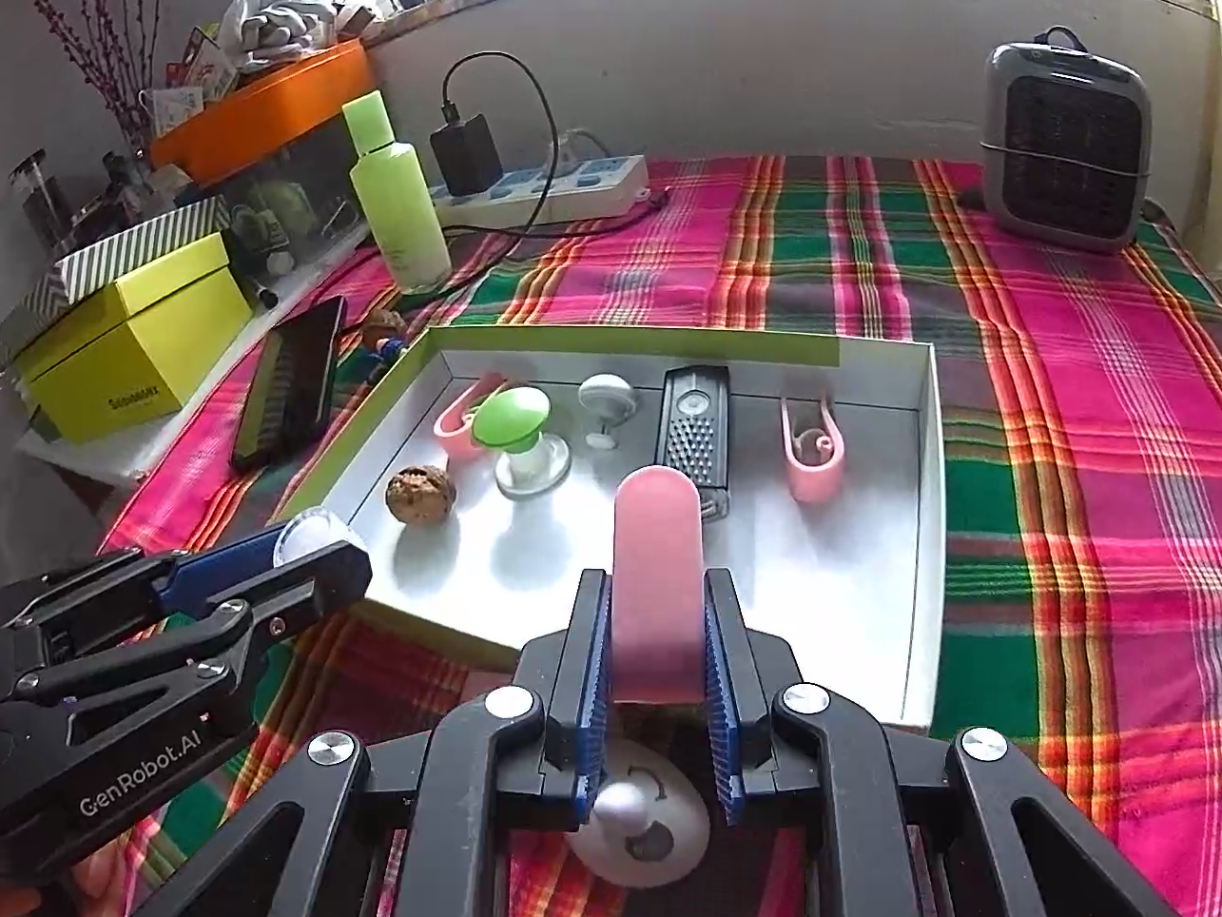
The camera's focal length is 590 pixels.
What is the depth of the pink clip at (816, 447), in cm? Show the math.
Physical size: about 2.3 cm
Edges: (784, 451), (845, 445)
Apparent size = sqrt((845 - 784)^2 + (451 - 445)^2) = 61 px
Depth = focal length * physical size / apparent size = 590 * 2.3 / 61 = 22.2 cm
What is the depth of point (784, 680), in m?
0.084
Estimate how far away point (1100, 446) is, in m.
0.194
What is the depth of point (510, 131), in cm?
58.0
